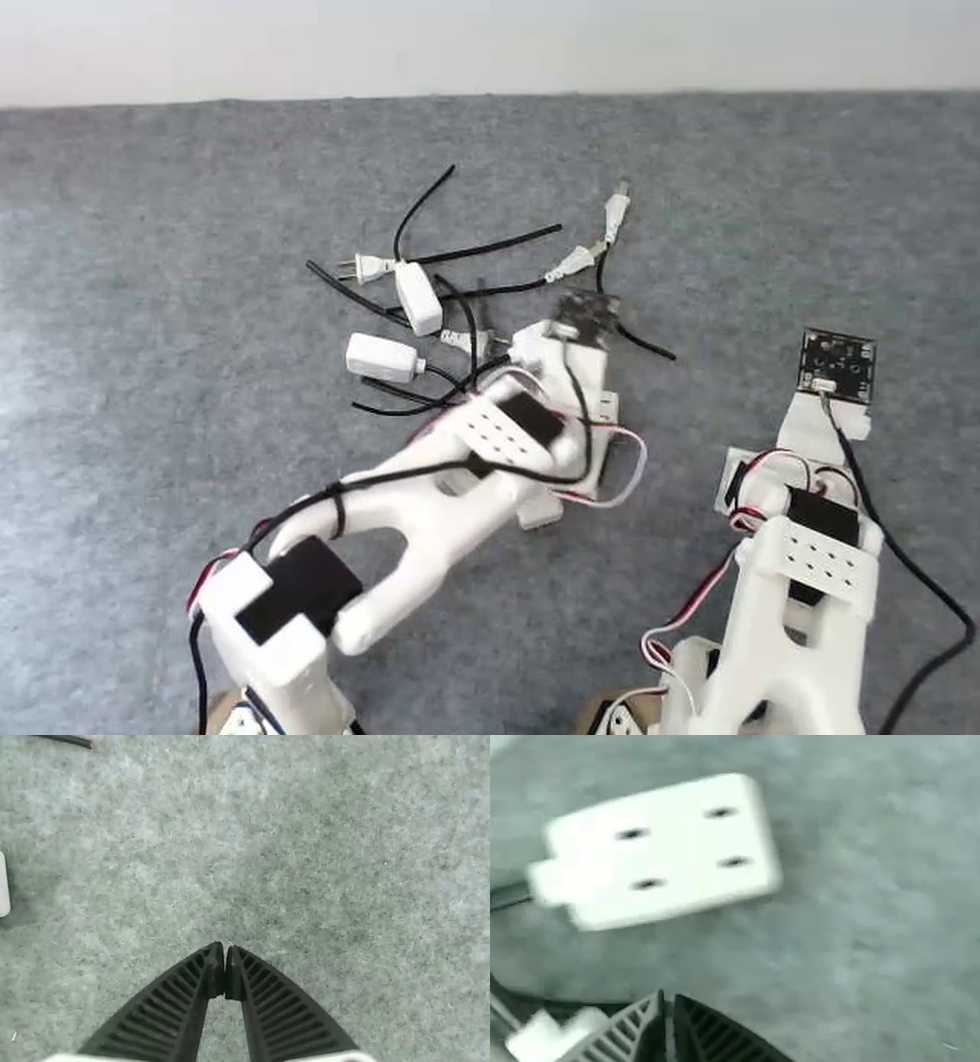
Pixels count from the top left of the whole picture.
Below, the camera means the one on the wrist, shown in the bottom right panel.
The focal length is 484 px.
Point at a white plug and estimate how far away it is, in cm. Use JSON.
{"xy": [545, 1038], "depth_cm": 12.5}
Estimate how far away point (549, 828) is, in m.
0.129
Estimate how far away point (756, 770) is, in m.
0.138
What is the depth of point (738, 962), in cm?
14.0
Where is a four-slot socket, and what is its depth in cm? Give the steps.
Position in the image: (662, 850)
Endpoints: (636, 794), (666, 919)
Apparent span = sqrt((666 - 636)**2 + (919 - 794)**2) = 129 px
Physical span ~ 3.1 cm
Depth = focal length * physical span / apparent span = 484 * 3.1 / 129 = 11.6 cm
